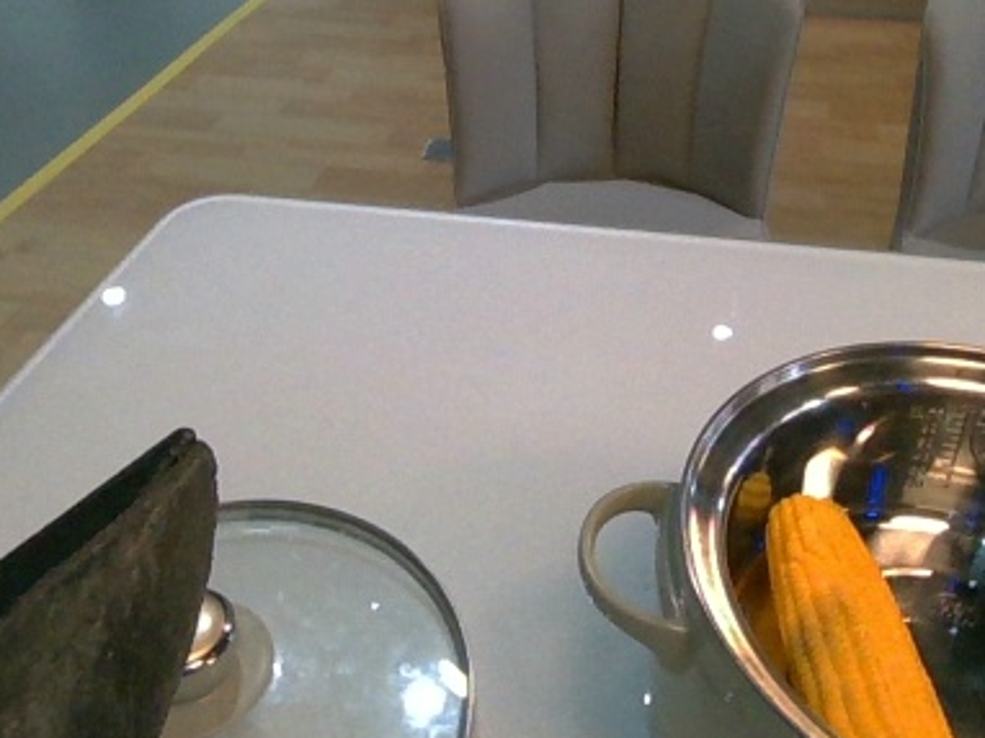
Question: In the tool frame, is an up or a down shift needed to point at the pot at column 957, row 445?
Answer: down

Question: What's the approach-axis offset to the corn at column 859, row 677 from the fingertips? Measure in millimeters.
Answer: about 155 millimeters

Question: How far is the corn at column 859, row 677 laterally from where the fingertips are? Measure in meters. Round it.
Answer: 0.10 meters right

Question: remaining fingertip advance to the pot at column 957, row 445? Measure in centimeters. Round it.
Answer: about 27 centimeters

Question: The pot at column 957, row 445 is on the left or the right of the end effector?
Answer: right

